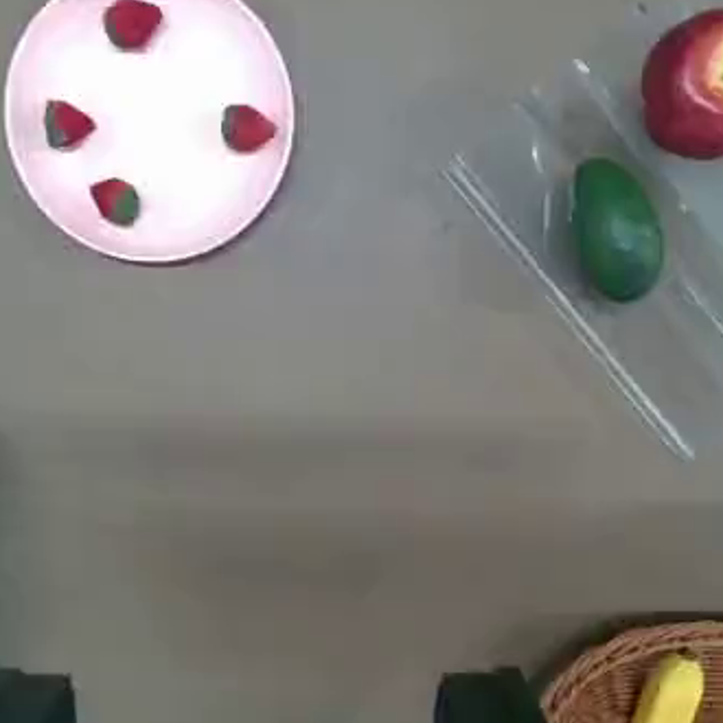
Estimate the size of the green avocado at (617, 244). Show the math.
Physical size ≈ 9.1 cm
Endpoints: (617, 163), (617, 301)
Size in pixels = 301 - 163 = 138 px
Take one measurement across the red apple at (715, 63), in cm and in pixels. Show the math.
Physical size ≈ 7.8 cm
Endpoints: (715, 9), (715, 156)
Size in pixels = 156 - 9 = 147 px
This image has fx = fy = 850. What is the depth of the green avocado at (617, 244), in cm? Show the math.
Depth = focal length × physical size / size in pixels = 850 × 9.1 / 138 = 56.1 cm
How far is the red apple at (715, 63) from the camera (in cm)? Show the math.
Depth = focal length × physical size / size in pixels = 850 × 7.8 / 147 = 45.1 cm
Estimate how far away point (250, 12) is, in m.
0.577
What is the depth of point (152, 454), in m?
0.649
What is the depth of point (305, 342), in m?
0.638
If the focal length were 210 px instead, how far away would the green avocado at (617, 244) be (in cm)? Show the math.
Depth = focal length × physical size / size in pixels = 210 × 9.1 / 138 = 13.8 cm
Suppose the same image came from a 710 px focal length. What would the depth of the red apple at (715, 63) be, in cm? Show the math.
Depth = focal length × physical size / size in pixels = 710 × 7.8 / 147 = 37.7 cm
